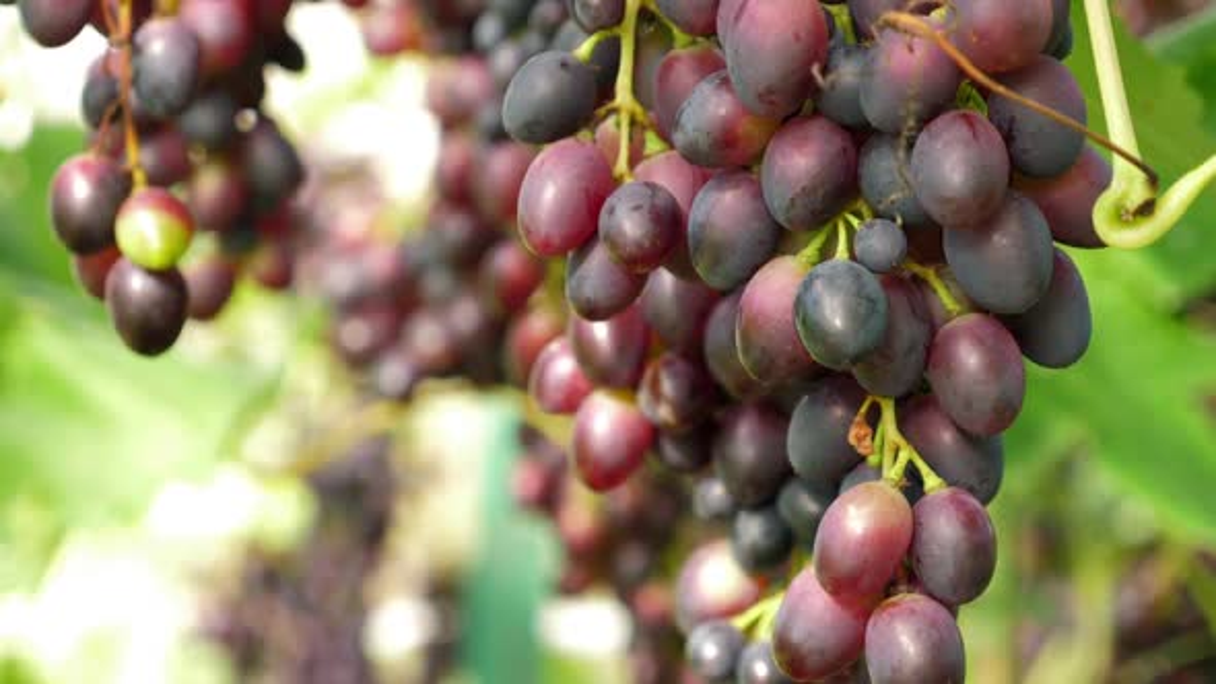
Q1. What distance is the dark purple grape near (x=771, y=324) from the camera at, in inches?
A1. 18.8 in

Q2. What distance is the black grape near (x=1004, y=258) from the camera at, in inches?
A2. 18.2 in

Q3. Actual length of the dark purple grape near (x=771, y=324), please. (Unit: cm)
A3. 2.5 cm

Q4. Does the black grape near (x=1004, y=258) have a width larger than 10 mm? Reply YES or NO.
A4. YES

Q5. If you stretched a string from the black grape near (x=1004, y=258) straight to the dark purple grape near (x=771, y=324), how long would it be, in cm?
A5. 4.9 cm

